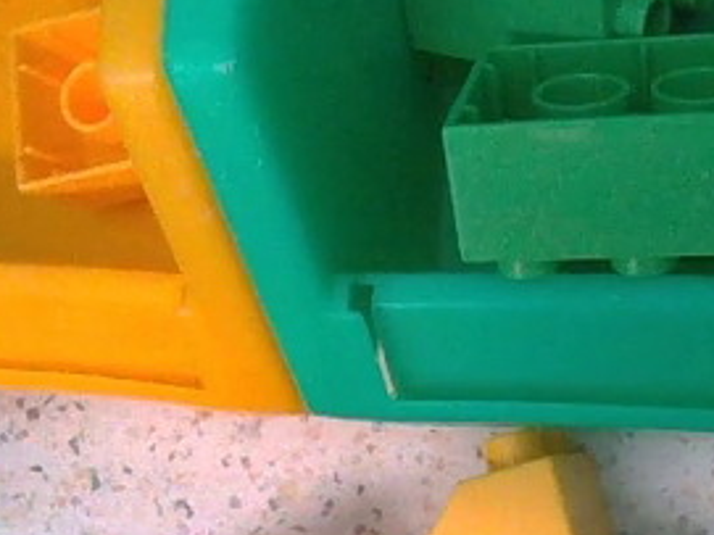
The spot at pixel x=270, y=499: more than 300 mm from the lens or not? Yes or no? No
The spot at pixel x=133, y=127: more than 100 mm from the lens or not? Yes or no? Yes
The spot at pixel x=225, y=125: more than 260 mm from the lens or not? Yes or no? No
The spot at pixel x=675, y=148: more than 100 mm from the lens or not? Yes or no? Yes
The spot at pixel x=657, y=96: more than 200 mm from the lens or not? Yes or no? No
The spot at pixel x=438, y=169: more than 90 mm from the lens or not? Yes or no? Yes
